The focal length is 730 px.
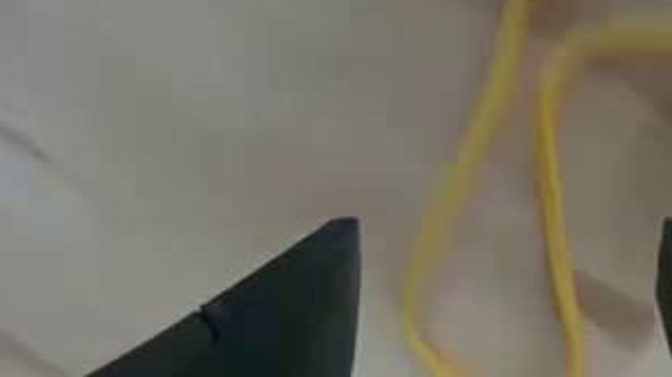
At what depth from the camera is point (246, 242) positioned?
0.146m

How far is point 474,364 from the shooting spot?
14.3 cm

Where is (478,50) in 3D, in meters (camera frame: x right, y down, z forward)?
(0.026, -0.025, 0.126)

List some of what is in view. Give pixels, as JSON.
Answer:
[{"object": "yellow rubber band", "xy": [639, 25]}]

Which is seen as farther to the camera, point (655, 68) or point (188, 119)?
point (188, 119)

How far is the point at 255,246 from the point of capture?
146 mm

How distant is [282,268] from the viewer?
0.291 feet

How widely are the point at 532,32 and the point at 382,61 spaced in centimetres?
2.7

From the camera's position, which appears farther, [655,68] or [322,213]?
[322,213]

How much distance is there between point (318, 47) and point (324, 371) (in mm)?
65

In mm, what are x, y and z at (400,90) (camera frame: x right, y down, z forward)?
(12, -18, 131)

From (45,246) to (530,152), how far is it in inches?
3.81

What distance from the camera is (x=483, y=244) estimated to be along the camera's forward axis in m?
0.136

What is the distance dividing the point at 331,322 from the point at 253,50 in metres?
0.063

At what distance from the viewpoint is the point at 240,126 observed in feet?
0.458

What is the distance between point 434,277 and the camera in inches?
5.50

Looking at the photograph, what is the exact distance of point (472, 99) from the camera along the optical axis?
0.129 metres
